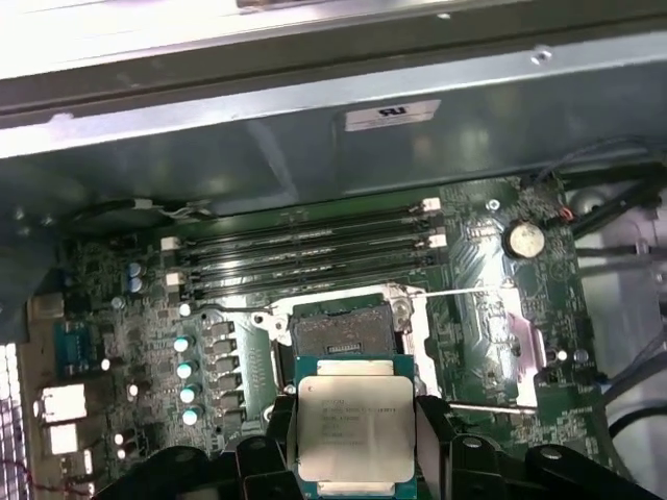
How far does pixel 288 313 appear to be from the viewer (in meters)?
0.238

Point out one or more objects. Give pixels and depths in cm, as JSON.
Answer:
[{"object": "cpu cover", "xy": [501, 350], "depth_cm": 23.8}]

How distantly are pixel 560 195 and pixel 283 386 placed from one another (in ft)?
0.644

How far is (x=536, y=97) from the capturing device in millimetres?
137

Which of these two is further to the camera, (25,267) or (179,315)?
(179,315)

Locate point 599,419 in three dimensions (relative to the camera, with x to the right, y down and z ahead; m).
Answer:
(0.147, 0.090, 0.224)

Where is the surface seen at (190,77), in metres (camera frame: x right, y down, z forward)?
(-0.033, -0.042, 0.096)

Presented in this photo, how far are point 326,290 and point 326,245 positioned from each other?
0.086 feet

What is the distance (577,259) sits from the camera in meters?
0.256

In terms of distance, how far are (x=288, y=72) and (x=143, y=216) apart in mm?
158

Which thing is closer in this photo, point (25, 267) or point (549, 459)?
point (549, 459)

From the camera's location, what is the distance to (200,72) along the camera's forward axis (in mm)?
97

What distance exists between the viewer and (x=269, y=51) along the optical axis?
0.097 m

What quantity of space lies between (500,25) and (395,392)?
4.68 inches

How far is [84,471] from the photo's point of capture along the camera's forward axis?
0.222 metres

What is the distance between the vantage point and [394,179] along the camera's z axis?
228 mm

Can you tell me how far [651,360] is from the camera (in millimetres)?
190

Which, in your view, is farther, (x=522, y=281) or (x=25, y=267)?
(x=522, y=281)
